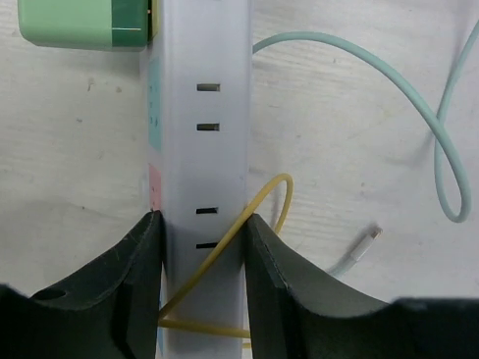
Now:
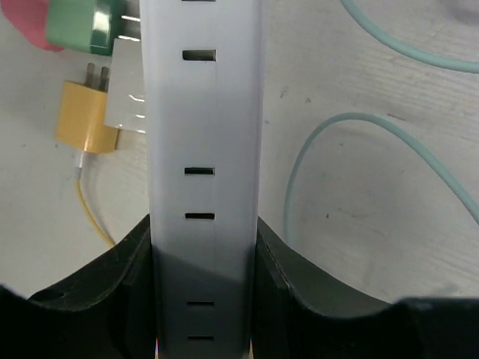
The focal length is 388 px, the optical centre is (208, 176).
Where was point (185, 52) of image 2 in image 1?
moved
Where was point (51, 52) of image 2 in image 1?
out of view
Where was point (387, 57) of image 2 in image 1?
hidden
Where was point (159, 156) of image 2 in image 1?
moved
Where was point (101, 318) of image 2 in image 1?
on the gripper
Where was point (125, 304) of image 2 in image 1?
on the gripper
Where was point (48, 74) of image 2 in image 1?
out of view
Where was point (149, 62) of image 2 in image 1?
moved
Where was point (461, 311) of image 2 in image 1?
on the gripper
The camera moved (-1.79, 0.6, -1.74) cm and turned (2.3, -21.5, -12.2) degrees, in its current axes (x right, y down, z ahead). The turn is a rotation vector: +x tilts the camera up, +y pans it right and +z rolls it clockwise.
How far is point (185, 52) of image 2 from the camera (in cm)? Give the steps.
In image 1: it moved, so can't triangulate
Estimated depth: about 9.0 cm
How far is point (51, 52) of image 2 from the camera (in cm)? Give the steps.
In image 1: out of view, so can't triangulate
Estimated depth: about 29.8 cm
